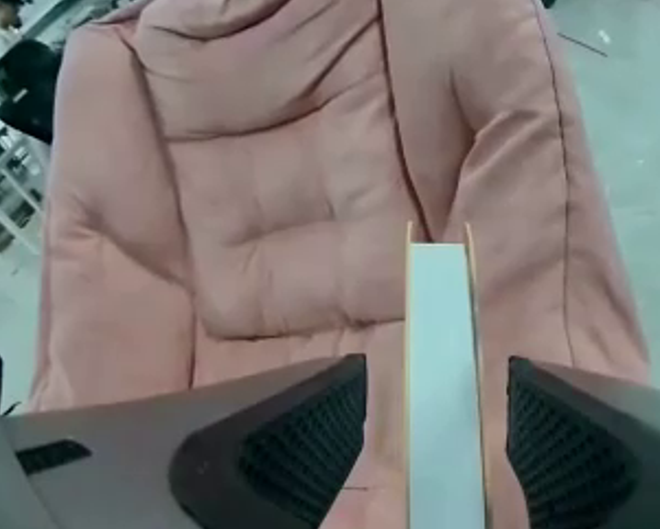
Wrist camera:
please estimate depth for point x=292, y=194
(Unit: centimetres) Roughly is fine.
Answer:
44 cm
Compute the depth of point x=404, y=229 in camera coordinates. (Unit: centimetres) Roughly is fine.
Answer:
37 cm
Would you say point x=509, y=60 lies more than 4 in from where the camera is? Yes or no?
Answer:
yes
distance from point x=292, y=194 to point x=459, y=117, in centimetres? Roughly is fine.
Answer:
25 cm
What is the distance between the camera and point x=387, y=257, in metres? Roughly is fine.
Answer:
0.39 m
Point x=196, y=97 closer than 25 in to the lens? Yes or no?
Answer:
yes
